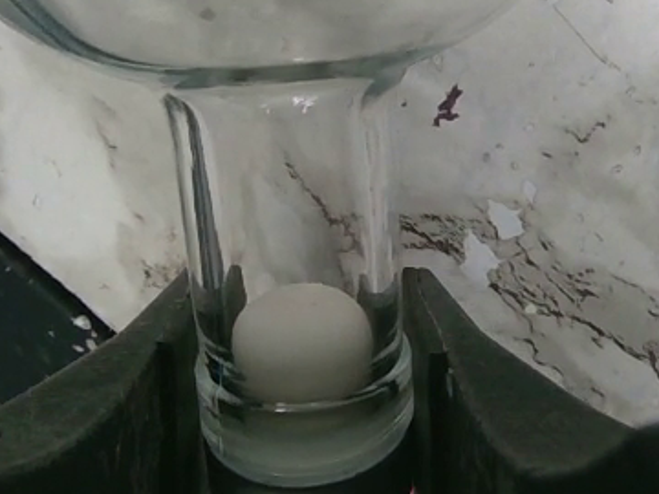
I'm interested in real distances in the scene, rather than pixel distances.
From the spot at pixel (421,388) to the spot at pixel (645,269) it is 75 mm.
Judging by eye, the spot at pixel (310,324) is 113 mm from the camera.
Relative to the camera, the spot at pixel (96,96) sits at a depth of 169 mm.
